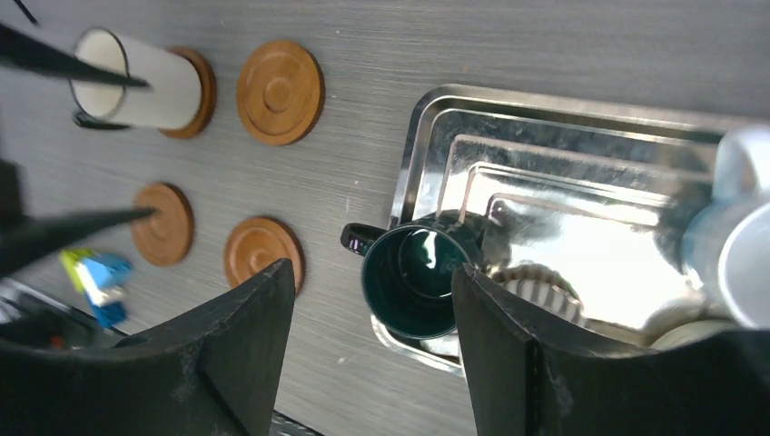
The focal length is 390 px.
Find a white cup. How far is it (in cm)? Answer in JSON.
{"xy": [159, 106], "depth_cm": 41.6}
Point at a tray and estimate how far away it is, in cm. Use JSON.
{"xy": [581, 173], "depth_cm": 32.0}
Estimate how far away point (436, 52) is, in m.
0.358
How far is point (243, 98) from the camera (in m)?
0.435
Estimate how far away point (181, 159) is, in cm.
49.6
